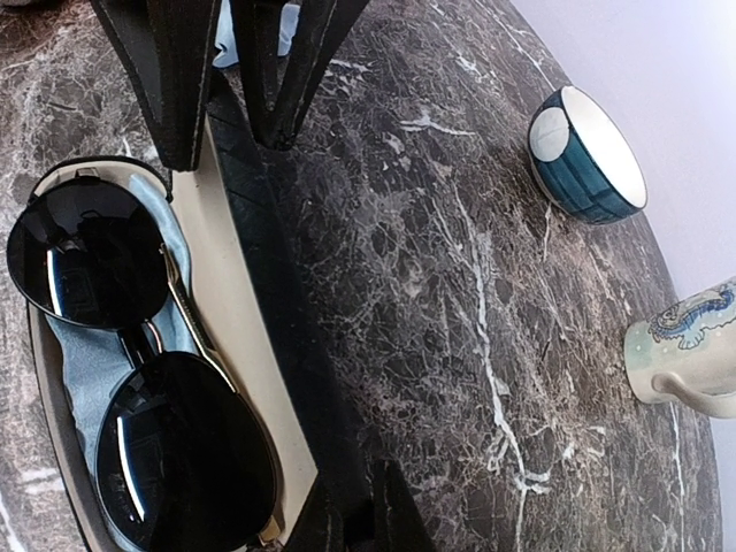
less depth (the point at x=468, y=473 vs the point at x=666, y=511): The point at x=468, y=473.
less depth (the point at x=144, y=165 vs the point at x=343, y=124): The point at x=144, y=165.
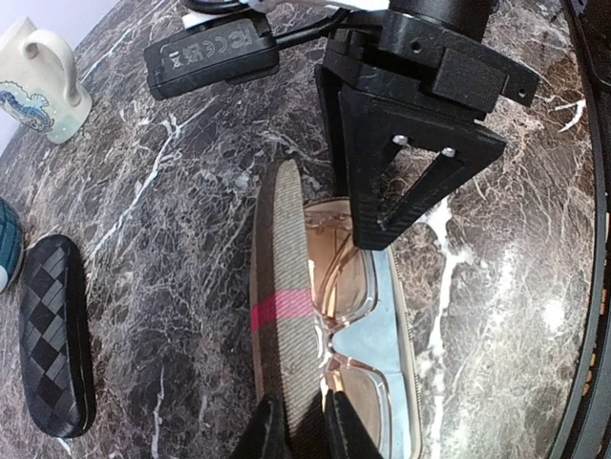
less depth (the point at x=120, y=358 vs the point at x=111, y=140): The point at x=120, y=358.
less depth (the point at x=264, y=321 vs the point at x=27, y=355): The point at x=264, y=321.
